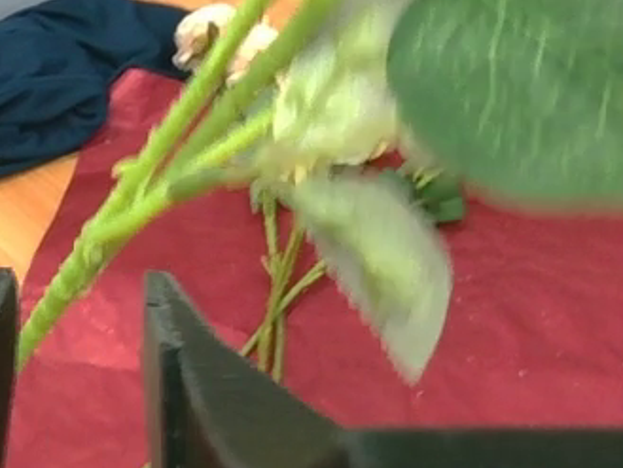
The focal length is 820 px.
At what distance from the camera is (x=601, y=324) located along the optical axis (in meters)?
0.594

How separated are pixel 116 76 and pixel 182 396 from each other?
64.6cm

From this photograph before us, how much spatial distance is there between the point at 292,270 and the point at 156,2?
0.355 metres

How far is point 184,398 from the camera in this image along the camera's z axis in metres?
0.089

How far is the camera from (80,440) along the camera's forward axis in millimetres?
508

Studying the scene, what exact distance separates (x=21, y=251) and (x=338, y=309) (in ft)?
0.792

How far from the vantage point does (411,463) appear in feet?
0.116

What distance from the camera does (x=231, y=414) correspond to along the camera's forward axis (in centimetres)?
8.4

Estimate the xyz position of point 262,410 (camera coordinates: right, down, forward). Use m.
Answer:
(-0.005, 0.018, 0.086)

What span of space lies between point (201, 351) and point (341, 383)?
45.6 cm

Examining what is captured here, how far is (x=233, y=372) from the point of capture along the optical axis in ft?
0.318

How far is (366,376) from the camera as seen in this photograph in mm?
556

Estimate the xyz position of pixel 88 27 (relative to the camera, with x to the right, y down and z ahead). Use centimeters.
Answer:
(-21.1, -19.6, 74.3)

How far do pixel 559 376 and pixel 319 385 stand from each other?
0.148m

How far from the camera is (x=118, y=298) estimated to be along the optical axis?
0.568 metres

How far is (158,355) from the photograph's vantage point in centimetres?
10.3

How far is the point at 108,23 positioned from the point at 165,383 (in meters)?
0.706

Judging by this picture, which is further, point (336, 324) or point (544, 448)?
point (336, 324)

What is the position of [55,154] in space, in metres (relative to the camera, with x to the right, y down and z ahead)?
(-0.214, -0.066, 0.657)
